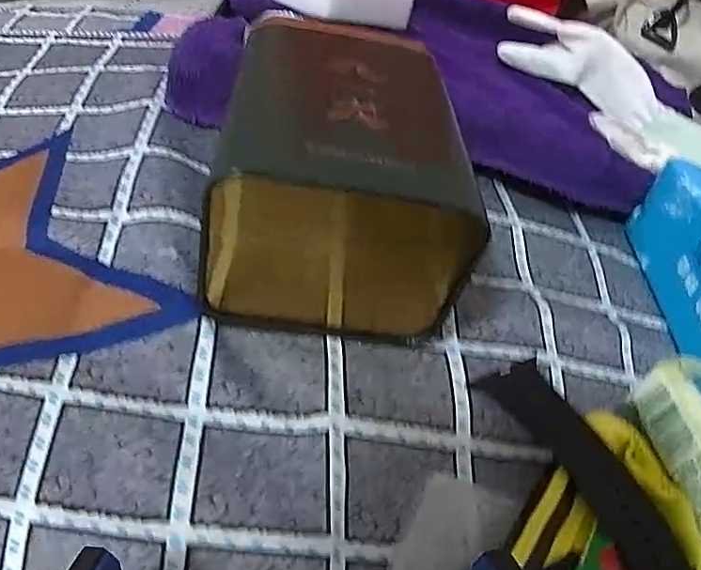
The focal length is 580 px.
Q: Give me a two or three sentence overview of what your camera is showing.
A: A dark container with a golden inside lies on its side, its open end towards me, on a grey cloth crossed by white lines. Behind it is a fuzzy purple cloth with a white glove at its right, and a bright blue item sits at the right edge. A black strap and some yellow and green items are at the lower right, and part of an orange star with a blue border shows on the left.
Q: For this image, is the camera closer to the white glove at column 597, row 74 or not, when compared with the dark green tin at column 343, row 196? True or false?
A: False
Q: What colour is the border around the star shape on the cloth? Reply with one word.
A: Blue
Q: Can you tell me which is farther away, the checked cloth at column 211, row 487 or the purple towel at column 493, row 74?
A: The purple towel
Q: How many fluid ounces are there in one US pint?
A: There are 16 US fluid ounces in one US pint.
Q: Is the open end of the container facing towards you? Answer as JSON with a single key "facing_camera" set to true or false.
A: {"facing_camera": true}
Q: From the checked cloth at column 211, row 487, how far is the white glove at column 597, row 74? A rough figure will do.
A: Approximately 371 millimetres
